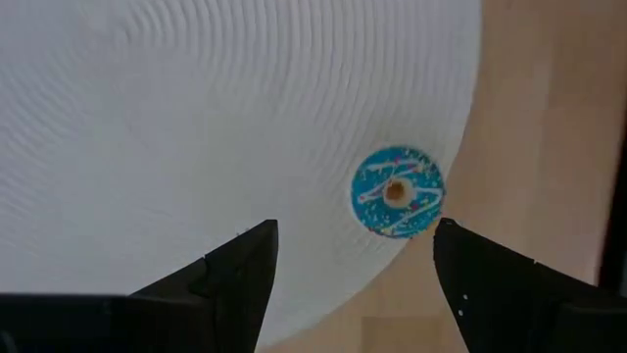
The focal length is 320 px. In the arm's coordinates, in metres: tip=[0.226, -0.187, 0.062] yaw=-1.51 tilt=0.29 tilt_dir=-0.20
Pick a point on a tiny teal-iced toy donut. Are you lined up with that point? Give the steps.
Tiny teal-iced toy donut: pixel (398, 191)
Going straight down, the gripper lands at: (325, 206)
Offset right in the image ~ 0.034 m
Offset up in the image ~ 0.010 m
Image right, in the arm's axes = (cos(yaw), sin(yaw)) = (cos(-1.51), sin(-1.51)) = (0.061, -0.998)
Image up, in the arm's axes = (-sin(yaw), cos(yaw)) = (0.998, 0.061)
Move = offset right * image right + offset up * image up = 0.034 * (0.061, -0.998) + 0.010 * (0.998, 0.061) = (0.012, -0.033) m
Goal = tip + move = (0.226, -0.187) + (0.012, -0.033) = (0.238, -0.220) m
Length of the move = sqrt(0.012**2 + (-0.033)**2) = 0.035 m
Lined up (within 0.02 m)? 0.035 >= 0.02, so no
